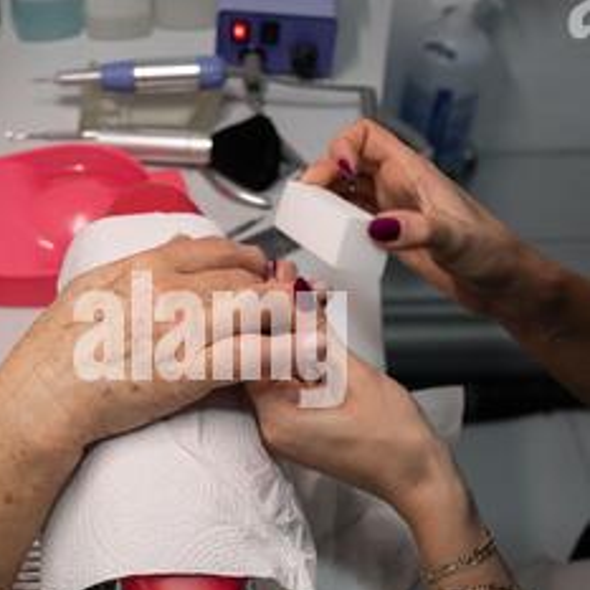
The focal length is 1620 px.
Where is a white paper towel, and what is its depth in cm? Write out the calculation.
Position in the image: (175, 479)
Edge pixels: (120, 221), (196, 571)
Span in the image = sqrt((196 - 120)^2 + (571 - 221)^2) = 358 px
Real span ≈ 19.6 cm
Distance = focal length * real span / span in the image = 1620 * 19.6 / 358 = 88.7 cm
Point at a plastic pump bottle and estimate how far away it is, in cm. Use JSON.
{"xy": [454, 59], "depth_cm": 145.7}
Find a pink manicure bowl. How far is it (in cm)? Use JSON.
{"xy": [31, 216], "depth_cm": 112.0}
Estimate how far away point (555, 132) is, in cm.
159.5
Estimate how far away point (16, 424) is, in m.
0.905
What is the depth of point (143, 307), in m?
0.909
